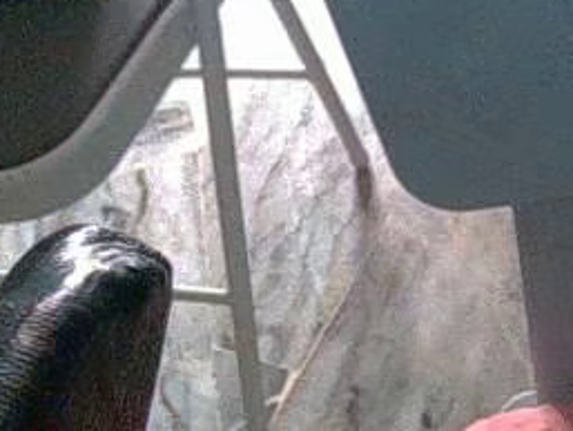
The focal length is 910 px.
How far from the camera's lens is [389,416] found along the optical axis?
89.6cm

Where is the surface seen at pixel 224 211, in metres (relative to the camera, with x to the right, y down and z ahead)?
(-0.052, -0.003, 0.802)

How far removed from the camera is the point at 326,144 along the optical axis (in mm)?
1157

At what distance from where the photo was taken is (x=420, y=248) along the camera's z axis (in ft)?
3.320

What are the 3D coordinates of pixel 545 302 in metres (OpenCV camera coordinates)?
(0.137, 0.046, 0.465)

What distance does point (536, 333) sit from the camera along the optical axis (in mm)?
477

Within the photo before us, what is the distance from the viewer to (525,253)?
449 mm

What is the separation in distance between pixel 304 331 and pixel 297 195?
19.6cm

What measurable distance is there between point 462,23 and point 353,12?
4.5cm

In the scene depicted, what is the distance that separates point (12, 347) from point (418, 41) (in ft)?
1.049

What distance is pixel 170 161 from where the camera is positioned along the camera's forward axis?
122.7 cm

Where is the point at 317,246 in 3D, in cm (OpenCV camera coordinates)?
(3.8, 3.7, 105.4)

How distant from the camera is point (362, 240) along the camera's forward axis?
1.042 m

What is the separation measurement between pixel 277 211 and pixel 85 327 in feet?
3.365

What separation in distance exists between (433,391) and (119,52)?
447mm

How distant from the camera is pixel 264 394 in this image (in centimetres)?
95.2

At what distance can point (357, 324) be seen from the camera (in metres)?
0.972

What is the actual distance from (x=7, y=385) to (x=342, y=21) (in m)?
0.323
